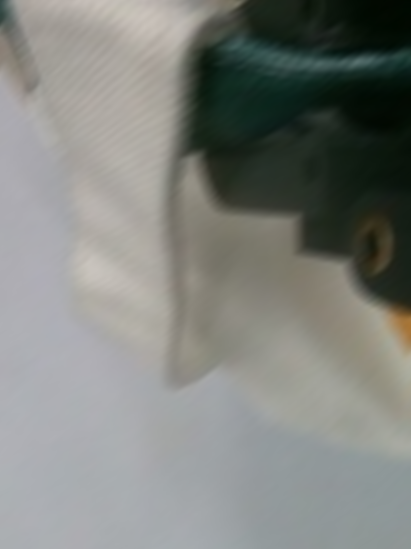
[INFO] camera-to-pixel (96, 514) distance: 33.0 centimetres.
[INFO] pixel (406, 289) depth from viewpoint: 6.8 centimetres.
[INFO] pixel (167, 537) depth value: 30.4 centimetres.
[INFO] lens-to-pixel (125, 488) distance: 32.2 centimetres.
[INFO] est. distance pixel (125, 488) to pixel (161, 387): 4.6 centimetres.
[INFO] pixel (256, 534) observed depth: 28.0 centimetres.
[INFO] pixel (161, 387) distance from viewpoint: 32.0 centimetres.
